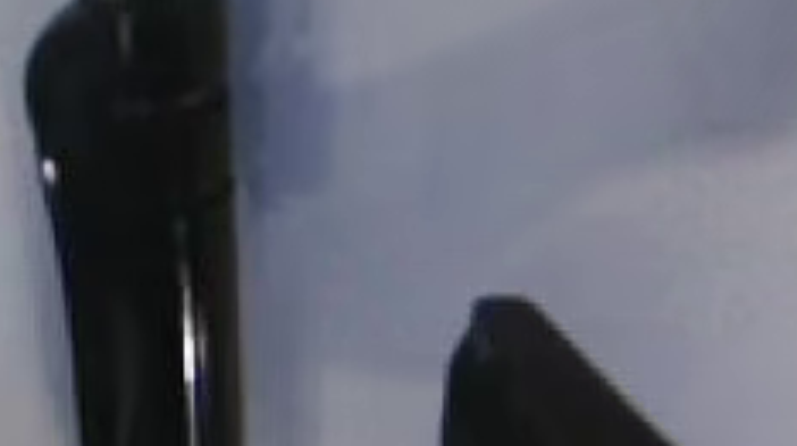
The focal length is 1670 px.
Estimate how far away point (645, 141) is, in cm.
13.4
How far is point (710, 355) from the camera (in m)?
0.140
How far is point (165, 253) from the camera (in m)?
0.131
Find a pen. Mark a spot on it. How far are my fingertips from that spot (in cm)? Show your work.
Where the fingertips would meet: at (183, 352), depth ≈ 12.1 cm
Pen: at (131, 110), depth ≈ 12.7 cm
Ahead = object depth - fingertip depth = 12.7 - 12.1 = 0.6 cm
Right of the fingertips ≈ -0.4 cm
Down from the fingertips ≈ -1.7 cm
Distance = √(ahead² + right² + down²) = √(0.6² + (-0.4)² + (-1.7)²) = 1.8 cm
